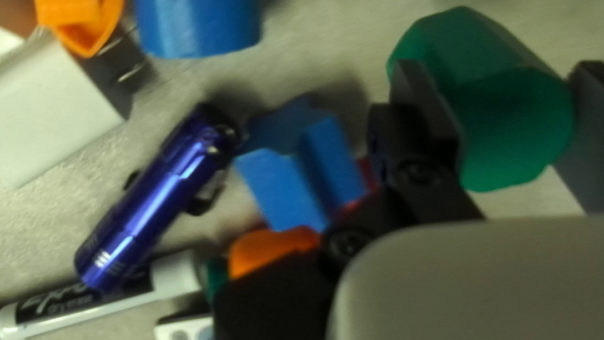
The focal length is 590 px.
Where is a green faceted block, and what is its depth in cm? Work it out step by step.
Location: (506, 93)
Opposite edges: (433, 14), (540, 173)
Span in pixels = sqrt((540 - 433)**2 + (173 - 14)**2) = 192 px
Physical span ~ 5.2 cm
Depth = focal length * physical span / span in pixels = 590 * 5.2 / 192 = 16.0 cm
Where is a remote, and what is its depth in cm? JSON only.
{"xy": [184, 333], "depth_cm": 27.1}
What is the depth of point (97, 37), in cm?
20.4
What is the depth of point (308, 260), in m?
0.105
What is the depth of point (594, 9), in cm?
24.3
